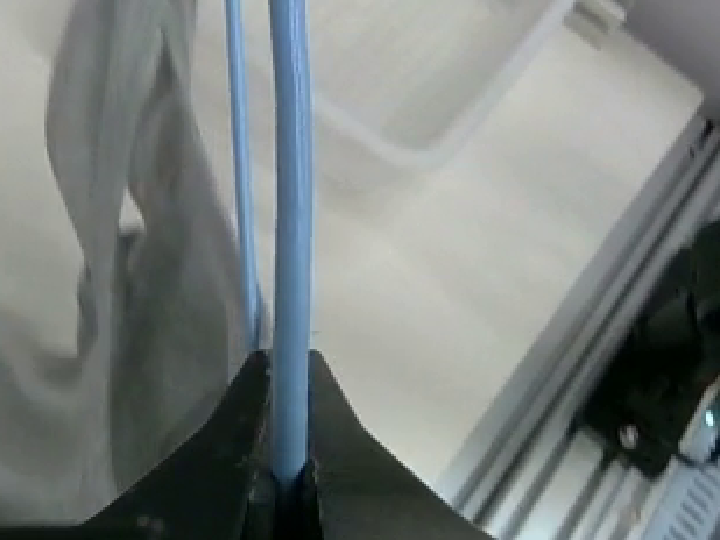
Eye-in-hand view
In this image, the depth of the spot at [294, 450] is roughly 4.0 in.
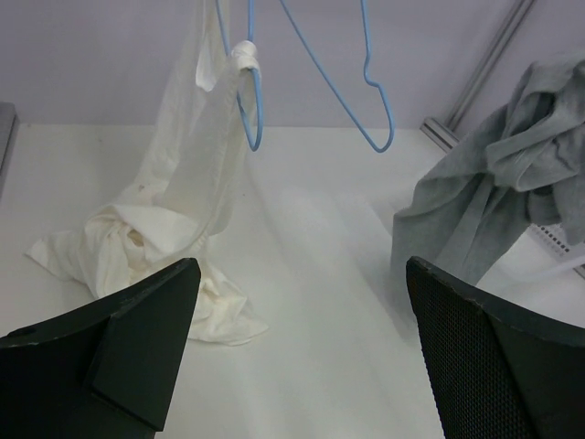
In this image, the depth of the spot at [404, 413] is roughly 17.4 in.
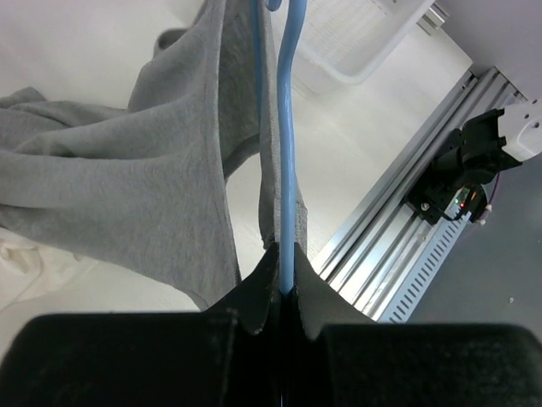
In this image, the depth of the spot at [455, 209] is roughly 23.7 in.
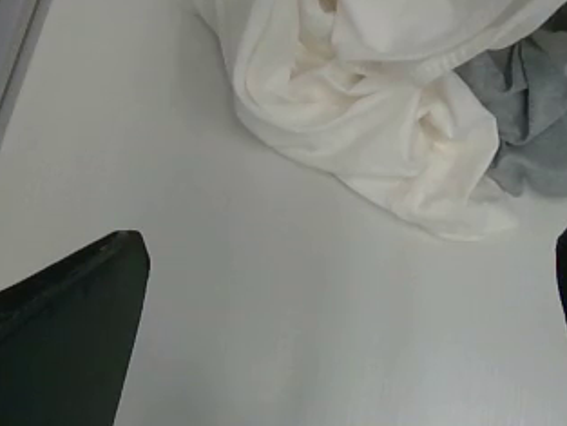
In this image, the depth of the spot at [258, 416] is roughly 16.8 in.
